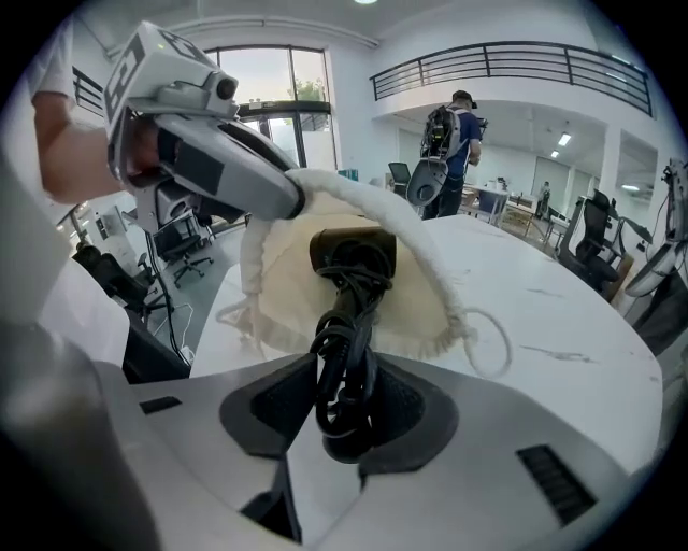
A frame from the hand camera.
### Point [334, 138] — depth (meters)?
3.656

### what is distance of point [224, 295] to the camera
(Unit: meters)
0.253

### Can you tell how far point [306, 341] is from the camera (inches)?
7.1

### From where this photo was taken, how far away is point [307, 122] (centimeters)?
319.7

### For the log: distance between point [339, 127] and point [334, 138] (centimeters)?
32.2

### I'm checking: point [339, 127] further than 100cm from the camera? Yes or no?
Yes

